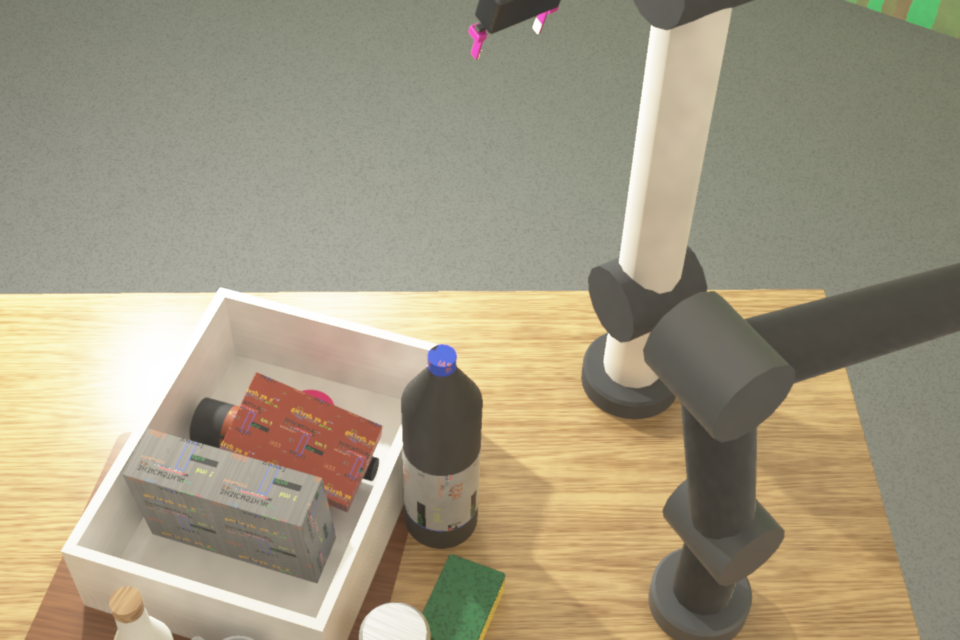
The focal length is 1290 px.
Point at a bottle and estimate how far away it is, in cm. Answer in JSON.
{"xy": [441, 451], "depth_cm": 137.6}
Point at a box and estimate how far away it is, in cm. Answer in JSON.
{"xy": [232, 504], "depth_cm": 138.4}
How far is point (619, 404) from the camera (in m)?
1.641
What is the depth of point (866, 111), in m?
3.028
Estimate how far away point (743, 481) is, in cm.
121.6
